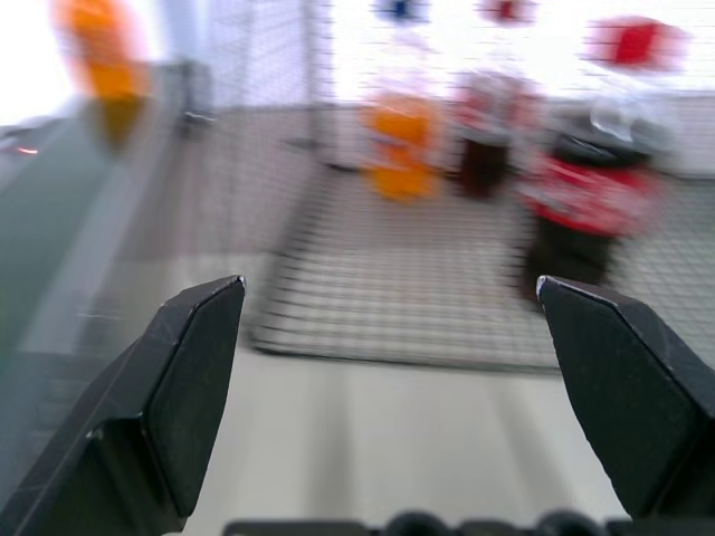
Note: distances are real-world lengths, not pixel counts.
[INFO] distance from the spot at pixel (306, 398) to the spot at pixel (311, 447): 3 cm
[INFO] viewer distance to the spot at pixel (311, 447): 21 cm
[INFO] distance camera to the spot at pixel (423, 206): 39 cm
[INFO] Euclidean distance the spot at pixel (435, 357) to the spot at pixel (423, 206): 18 cm
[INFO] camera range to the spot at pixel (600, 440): 8 cm
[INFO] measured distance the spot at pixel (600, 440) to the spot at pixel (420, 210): 32 cm
